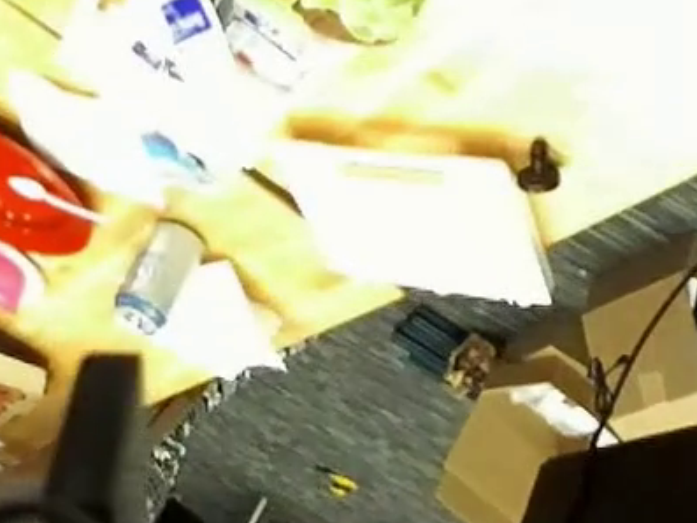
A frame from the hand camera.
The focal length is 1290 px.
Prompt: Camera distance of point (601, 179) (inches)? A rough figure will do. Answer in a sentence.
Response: The distance between the camera and point (601, 179) comes out to 42 in.

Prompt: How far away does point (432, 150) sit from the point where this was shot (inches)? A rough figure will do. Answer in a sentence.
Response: The camera sees point (432, 150) at a depth of 44 in.

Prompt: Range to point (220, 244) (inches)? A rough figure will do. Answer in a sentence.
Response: Point (220, 244) has a depth from the camera of 55 in.

